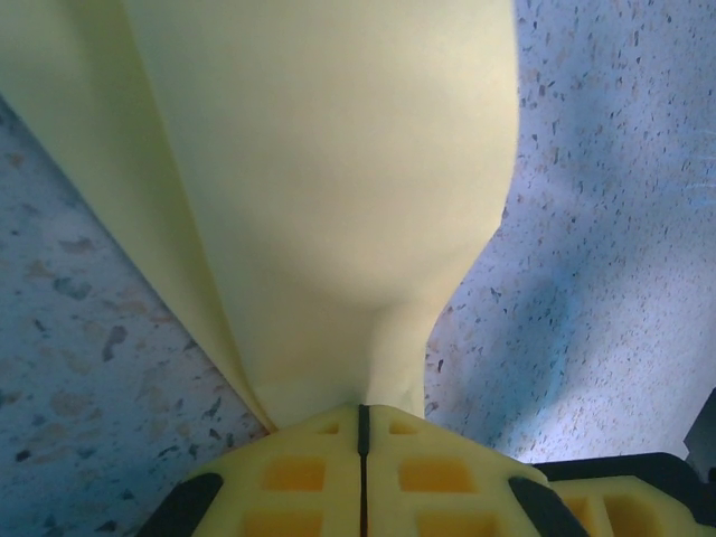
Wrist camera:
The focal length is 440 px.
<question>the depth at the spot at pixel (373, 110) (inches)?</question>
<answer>3.0 in</answer>
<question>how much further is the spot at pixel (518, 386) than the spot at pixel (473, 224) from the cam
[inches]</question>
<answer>1.6 in</answer>
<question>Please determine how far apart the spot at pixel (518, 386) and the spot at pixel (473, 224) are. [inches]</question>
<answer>2.7 in</answer>
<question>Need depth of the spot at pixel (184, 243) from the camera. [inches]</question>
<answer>2.4 in</answer>
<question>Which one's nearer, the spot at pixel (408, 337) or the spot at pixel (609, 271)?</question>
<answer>The spot at pixel (408, 337)</answer>
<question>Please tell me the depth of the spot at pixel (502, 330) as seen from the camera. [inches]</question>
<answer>5.1 in</answer>
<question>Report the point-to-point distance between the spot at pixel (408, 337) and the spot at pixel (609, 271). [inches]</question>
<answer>4.7 in</answer>
